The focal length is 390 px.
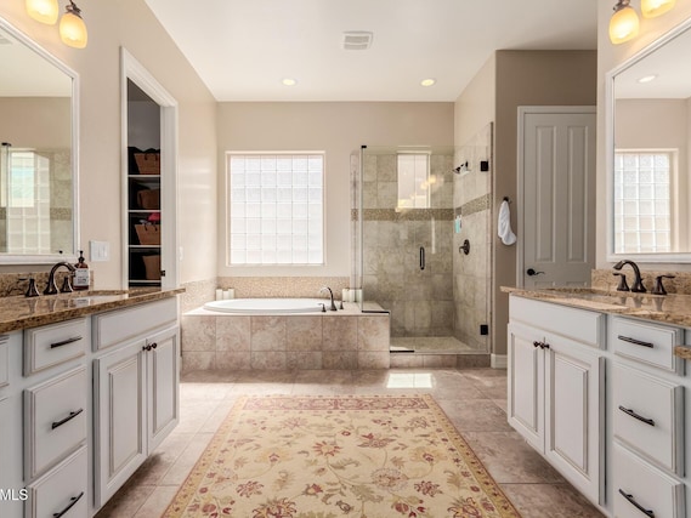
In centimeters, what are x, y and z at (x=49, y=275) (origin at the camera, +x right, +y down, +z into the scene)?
(-137, 8, 173)

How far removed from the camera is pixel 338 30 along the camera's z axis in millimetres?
3076

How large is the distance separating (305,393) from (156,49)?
112 inches

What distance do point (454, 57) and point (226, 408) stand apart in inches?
138

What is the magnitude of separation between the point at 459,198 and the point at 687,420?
3.28 m

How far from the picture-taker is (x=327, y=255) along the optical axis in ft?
14.9

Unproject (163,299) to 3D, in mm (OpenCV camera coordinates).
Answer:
(-911, 200, 1903)

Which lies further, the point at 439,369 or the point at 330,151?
the point at 330,151

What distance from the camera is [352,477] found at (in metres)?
1.82

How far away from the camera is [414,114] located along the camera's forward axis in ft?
15.0

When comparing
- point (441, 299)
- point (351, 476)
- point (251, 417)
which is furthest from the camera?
point (441, 299)

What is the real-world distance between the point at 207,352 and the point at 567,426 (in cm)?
288

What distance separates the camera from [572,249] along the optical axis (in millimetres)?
3471

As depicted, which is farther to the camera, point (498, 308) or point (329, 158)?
point (329, 158)

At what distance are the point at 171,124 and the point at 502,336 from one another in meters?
3.43

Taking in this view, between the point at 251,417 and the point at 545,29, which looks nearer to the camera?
the point at 251,417

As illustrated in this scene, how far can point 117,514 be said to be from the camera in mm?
1528

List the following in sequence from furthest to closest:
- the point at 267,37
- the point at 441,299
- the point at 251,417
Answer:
the point at 441,299 > the point at 267,37 > the point at 251,417

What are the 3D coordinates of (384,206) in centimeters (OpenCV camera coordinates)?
(42, -58, 431)

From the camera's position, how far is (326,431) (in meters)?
2.28

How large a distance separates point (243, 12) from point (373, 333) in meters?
2.78

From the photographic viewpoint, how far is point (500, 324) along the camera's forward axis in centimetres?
358

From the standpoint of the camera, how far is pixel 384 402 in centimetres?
277
